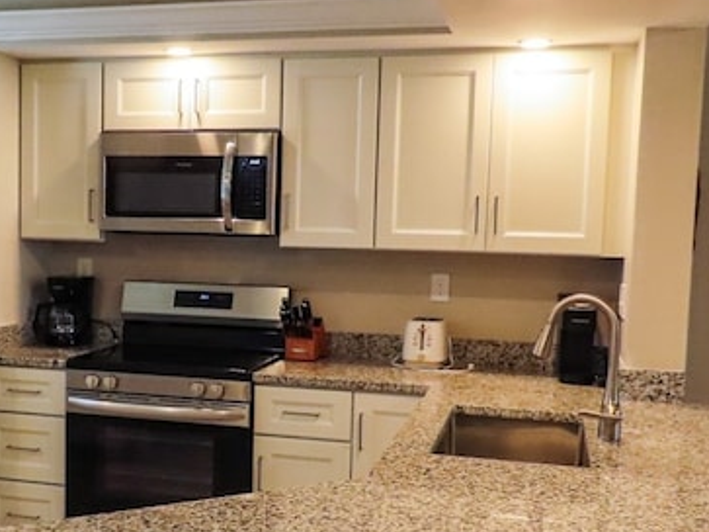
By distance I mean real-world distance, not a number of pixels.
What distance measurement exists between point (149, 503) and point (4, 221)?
53.2 inches

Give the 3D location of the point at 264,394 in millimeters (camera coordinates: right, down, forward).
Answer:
(-339, 484, 3209)

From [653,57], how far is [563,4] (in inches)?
18.8

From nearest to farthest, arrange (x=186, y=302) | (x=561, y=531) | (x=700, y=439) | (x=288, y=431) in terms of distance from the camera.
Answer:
(x=561, y=531) < (x=700, y=439) < (x=288, y=431) < (x=186, y=302)

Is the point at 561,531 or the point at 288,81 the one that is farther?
the point at 288,81

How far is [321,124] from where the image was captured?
3443 millimetres

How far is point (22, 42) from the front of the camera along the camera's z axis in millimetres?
3408

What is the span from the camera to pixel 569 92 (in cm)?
321

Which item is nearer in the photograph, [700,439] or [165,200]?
[700,439]

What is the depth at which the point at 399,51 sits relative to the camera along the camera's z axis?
335cm

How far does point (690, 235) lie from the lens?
2875mm

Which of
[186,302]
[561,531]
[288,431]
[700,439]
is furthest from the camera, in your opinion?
[186,302]

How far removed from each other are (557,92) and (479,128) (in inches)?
12.3

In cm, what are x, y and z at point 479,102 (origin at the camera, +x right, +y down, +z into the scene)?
(48, -62, 329)

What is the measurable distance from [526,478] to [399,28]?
5.90ft

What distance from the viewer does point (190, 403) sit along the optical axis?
3253mm

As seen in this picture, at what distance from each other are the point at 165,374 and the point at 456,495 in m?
1.83

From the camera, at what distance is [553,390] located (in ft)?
9.89

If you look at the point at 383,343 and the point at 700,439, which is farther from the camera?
the point at 383,343

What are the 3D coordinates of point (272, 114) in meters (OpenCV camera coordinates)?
(-0.33, -0.61, 3.48)

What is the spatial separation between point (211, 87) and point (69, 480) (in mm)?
1690

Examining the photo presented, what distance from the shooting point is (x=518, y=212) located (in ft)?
10.7

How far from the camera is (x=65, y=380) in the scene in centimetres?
342
